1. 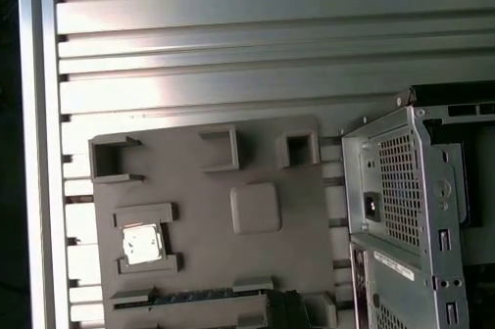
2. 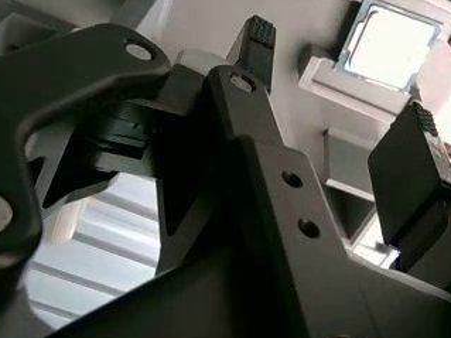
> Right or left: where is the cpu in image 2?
Right.
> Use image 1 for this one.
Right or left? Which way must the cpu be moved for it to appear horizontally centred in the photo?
Right.
